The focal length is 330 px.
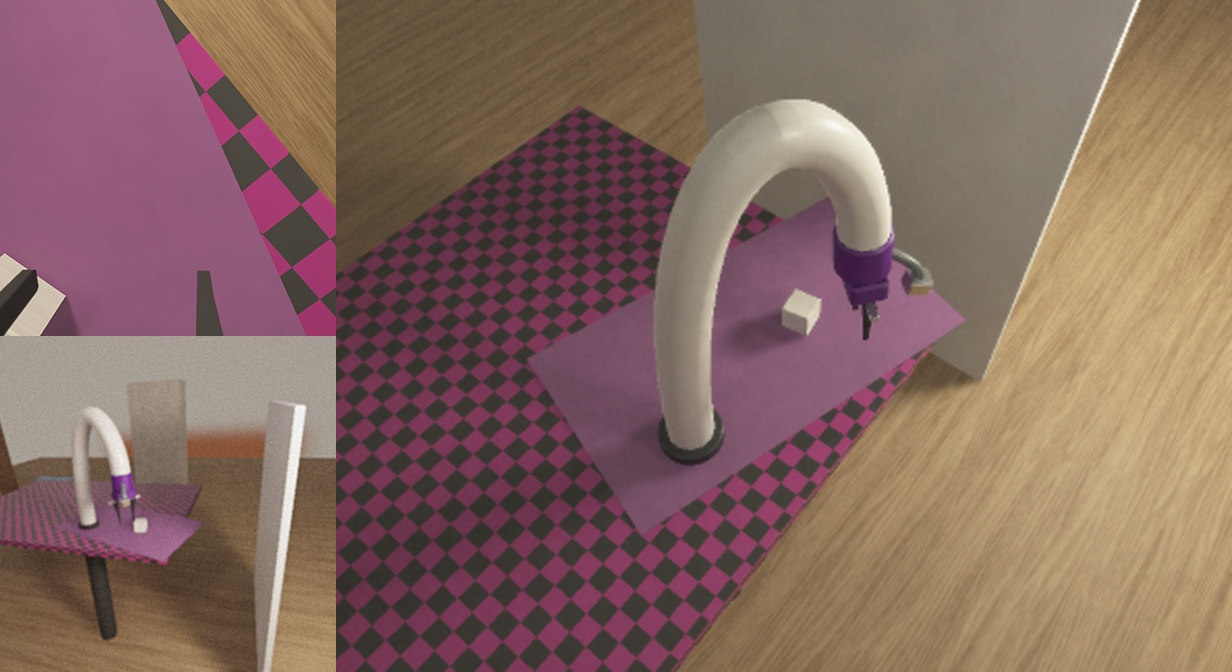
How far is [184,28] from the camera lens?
0.170 metres

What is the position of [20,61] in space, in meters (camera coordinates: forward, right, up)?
(0.178, -0.076, 0.055)

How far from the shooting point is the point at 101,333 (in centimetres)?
21.0

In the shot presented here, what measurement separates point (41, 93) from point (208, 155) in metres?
0.094

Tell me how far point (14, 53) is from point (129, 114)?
66 mm

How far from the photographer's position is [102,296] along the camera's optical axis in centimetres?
20.4

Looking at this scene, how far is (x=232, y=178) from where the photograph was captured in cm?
18.3

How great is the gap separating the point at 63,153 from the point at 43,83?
0.125 feet

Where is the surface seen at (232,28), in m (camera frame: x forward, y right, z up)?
(0.767, 0.151, 0.324)

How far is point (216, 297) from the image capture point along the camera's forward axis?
0.653 ft

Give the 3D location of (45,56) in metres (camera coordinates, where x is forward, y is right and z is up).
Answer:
(0.177, -0.063, 0.058)

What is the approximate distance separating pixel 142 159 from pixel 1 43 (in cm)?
9.3

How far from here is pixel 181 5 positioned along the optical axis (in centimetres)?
76.6

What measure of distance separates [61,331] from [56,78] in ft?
0.498

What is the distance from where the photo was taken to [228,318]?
0.201m

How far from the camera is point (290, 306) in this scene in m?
0.196

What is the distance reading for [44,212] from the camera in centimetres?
19.5
